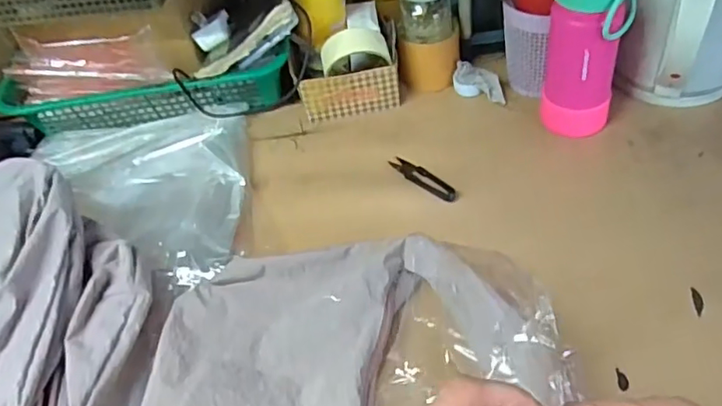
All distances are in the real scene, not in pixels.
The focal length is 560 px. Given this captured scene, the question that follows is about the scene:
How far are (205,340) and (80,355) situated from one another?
0.302 ft

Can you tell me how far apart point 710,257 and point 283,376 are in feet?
1.303

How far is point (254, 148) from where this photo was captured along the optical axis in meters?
0.687

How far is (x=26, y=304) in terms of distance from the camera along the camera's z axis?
0.503 meters

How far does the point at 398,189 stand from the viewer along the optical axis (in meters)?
0.612

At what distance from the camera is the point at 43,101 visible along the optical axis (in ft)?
2.279

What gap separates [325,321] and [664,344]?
0.287 metres

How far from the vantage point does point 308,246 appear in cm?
58.4

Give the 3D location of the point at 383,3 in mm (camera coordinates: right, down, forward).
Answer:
(33, -282, 777)

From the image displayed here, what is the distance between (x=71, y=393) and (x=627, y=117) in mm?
617

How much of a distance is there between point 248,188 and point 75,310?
20.3 centimetres

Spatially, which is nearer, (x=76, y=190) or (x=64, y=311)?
(x=64, y=311)

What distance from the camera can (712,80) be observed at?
61.7 centimetres

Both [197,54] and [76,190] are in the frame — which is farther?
[197,54]

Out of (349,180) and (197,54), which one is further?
(197,54)

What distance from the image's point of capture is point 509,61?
26.93 inches

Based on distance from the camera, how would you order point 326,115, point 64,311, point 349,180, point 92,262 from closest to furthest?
point 64,311, point 92,262, point 349,180, point 326,115

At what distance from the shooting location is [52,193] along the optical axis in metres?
0.568

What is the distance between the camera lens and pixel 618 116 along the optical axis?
25.08 inches

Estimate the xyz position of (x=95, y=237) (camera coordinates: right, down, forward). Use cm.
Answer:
(-26.4, 3.3, 59.5)

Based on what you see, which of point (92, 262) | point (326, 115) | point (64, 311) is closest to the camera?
point (64, 311)

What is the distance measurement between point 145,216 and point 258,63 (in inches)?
8.73

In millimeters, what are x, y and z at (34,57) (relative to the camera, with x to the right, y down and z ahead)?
(-382, -174, 697)
